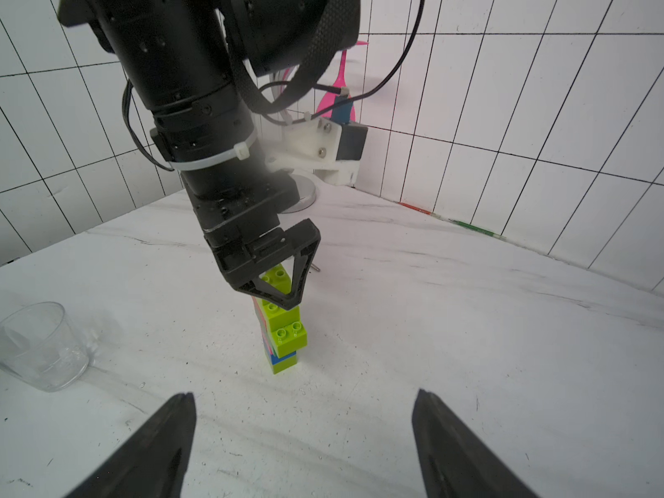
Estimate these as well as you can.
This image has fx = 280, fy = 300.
> Is the spot at (364,109) or the spot at (310,20) the nearer one?
The spot at (310,20).
> Where along the depth axis is the spot at (78,185), counting from the camera?
About 54.5 cm.
> Which is closest to the camera between the spot at (265,237) and the spot at (178,271)?
The spot at (265,237).
> What's the range from the camera to the spot at (474,161)?
About 55.0 cm.
> What is the distance between the spot at (78,185) and the spot at (108,172), measured point to point?
About 6.4 cm.
> is the spot at (108,172) further away than 25 cm from cam
Yes.
> How far is it from the spot at (474,161) over to the spot at (310,20)?
About 50.2 cm.
